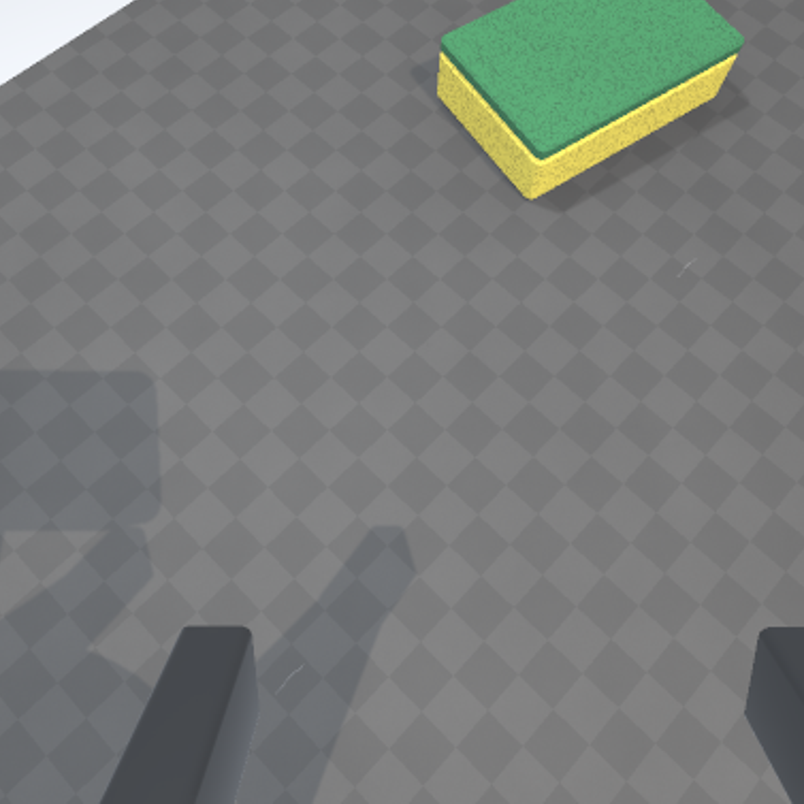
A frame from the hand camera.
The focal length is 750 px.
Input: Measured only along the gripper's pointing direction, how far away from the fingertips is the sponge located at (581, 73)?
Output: 21.5 centimetres forward.
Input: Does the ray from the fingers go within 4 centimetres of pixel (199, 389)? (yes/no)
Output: No.
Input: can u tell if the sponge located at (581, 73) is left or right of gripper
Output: Hmm, right.
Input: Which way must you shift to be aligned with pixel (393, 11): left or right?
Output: It's left for pixel (393, 11).
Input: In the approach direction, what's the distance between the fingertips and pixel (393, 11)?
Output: 27.7 centimetres.
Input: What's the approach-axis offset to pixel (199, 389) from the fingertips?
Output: Looks like 15.7 centimetres.
